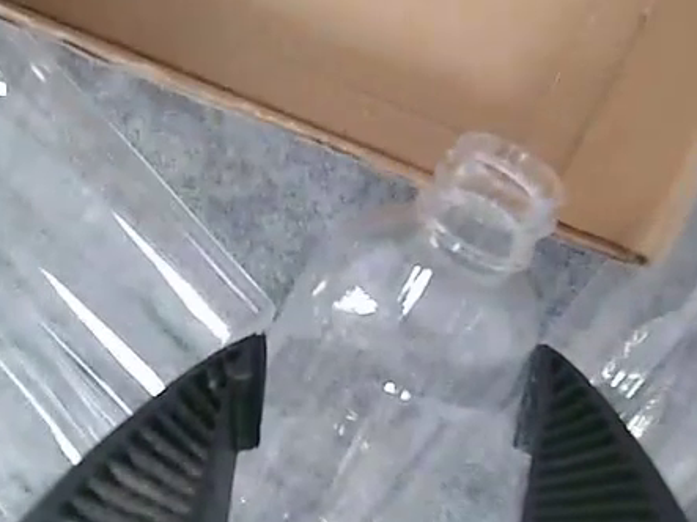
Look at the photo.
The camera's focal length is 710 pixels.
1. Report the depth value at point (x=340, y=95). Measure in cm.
16.6 centimeters.
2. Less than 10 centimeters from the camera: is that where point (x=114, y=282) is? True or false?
False.
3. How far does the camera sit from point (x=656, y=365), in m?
0.169 meters.
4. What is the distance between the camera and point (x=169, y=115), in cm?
16.7 centimeters.
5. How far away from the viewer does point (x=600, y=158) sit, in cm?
15.2 centimeters.
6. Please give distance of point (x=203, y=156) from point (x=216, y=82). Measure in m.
0.018 meters.
